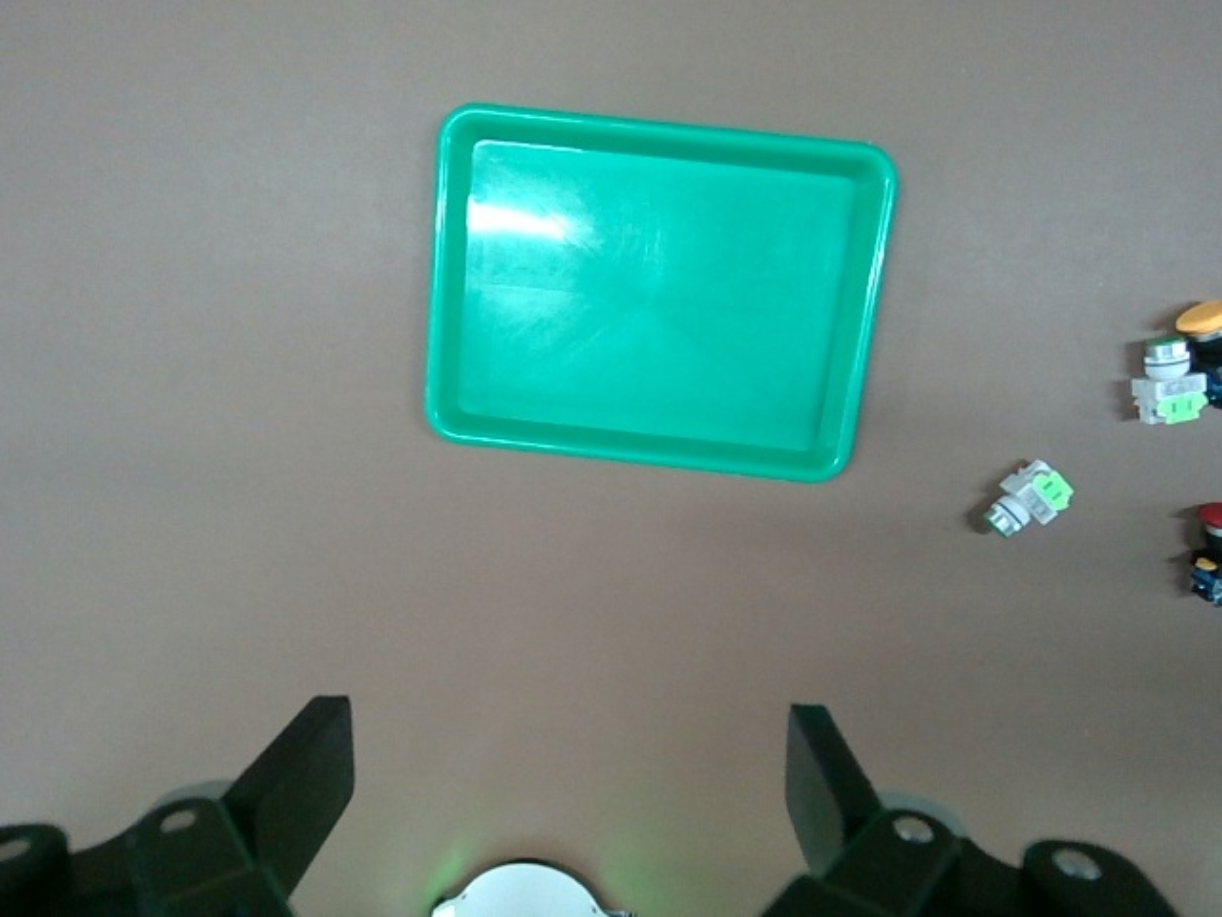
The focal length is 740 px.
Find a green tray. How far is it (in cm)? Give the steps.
Position in the image: (657, 287)
Opposite edges: (431, 273), (872, 316)
Span in pixels = sqrt((872 - 431)**2 + (316 - 273)**2) = 443 px
Physical span ~ 33.6 cm
Depth = focal length * physical span / span in pixels = 740 * 33.6 / 443 = 56.1 cm
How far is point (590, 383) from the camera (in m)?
0.598
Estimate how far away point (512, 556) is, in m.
0.636
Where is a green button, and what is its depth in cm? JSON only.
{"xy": [1024, 501], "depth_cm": 58.3}
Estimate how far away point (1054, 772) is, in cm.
66.6
